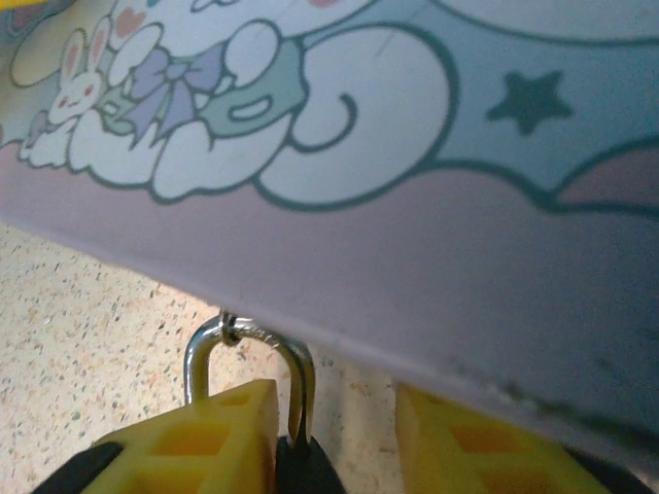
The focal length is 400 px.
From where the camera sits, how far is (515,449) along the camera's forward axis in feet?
0.21

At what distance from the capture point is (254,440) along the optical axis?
0.234ft

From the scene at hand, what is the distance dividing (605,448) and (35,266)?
0.24 metres

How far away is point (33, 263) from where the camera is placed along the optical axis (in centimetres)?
20.2

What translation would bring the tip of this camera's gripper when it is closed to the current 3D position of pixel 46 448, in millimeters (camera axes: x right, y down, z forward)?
(-109, 40, 57)

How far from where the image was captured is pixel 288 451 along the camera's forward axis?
9.4 centimetres

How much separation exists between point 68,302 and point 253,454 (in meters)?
0.15

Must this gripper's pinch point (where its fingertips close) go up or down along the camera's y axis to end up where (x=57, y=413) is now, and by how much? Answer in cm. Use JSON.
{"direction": "down", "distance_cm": 2.8}

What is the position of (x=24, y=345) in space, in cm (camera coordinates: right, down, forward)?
(-13.9, 4.3, 18.1)

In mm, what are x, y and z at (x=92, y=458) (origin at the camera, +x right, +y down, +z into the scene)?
(-36, 32, 61)

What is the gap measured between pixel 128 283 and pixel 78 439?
5.9 centimetres

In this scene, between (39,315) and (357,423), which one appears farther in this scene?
(39,315)

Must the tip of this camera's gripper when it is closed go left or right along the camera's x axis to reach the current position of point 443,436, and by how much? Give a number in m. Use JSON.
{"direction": "right", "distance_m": 0.017}

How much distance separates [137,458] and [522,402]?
5.5 cm

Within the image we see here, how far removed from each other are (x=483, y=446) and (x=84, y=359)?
152 mm

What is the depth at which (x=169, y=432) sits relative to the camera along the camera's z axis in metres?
0.07

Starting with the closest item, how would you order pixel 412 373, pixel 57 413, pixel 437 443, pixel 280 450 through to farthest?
pixel 412 373, pixel 437 443, pixel 280 450, pixel 57 413

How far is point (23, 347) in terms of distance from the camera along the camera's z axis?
181 mm

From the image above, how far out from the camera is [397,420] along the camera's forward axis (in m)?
0.09

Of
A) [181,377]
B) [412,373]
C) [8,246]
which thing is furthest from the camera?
[8,246]

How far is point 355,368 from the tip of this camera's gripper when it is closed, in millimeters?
15

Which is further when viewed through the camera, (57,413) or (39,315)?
(39,315)

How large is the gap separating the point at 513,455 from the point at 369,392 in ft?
0.15

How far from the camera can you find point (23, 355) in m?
0.18

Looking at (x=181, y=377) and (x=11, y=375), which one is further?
(x=11, y=375)

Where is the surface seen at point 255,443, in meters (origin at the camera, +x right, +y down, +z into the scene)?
(-0.014, 0.035, 0.072)

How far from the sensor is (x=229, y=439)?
0.07 meters
